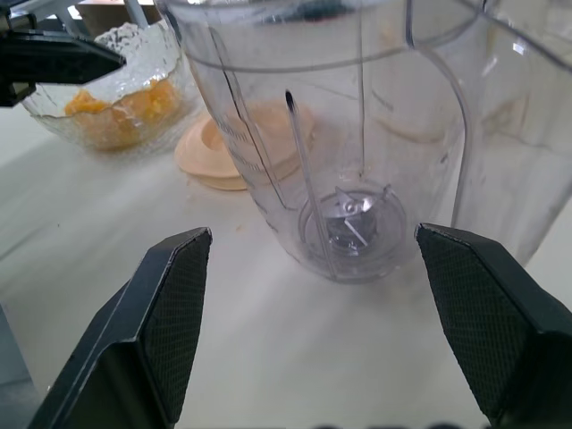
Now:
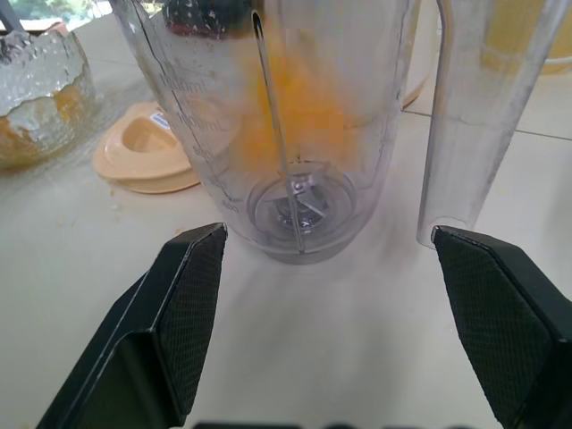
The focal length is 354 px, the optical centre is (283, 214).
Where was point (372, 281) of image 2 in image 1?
[407, 319]
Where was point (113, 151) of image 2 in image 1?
[193, 145]
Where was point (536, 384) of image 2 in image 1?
on the gripper
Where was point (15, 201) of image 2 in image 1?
[111, 180]
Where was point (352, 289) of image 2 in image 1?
[386, 322]
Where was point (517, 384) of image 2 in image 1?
on the gripper
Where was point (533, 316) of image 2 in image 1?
on the gripper
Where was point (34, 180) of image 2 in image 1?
[128, 162]
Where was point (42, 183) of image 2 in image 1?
[133, 166]
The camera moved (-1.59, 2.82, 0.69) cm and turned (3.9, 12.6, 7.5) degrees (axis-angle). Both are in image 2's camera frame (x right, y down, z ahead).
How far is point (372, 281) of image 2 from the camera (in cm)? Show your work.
In image 1: (407, 319)
Lens distortion: small
Without the rotation = (407, 319) rotated by (-3.9, -12.6, -7.5) degrees = (340, 328)
Parallax in y = 328 − 281 = 47 px
Pixels from centre = 328 − 214 = 114 px
Depth = (focal length × move down − pixels from centre × move ahead) / parallax = (354 × 2.82 − 114 × 0.69) / 47 = (998.28 − 78.66) / 47 = 919.62 / 47 = 19.6 cm
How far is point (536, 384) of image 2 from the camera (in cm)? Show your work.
In image 1: it moves with the camera, so can't triangulate
Depth ≈ 6.1 cm
